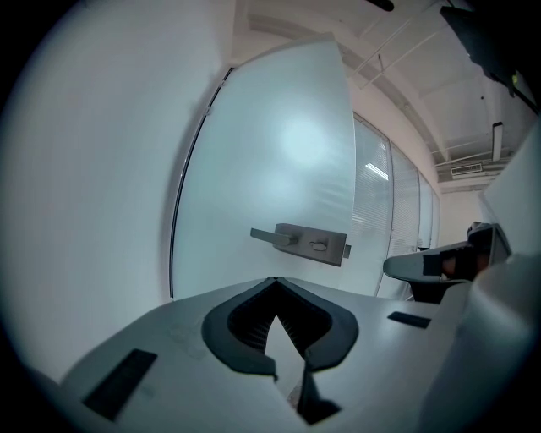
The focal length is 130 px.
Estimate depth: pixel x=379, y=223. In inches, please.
Close to 45.0 inches.
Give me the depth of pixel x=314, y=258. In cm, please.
That's 30.1 centimeters.
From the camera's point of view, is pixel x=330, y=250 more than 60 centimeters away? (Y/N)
N
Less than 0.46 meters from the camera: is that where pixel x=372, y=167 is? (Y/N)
N
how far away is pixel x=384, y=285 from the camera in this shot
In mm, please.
It's roughly 1193 millimeters from the lens.
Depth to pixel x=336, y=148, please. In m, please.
Roughly 0.307 meters.
